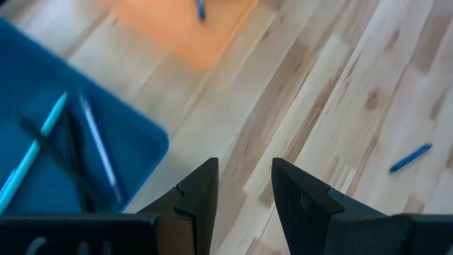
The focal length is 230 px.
Tell the distance of the fingers tips to the blue pen at <417, 153>. Give it in inches. Digits only.
14.8

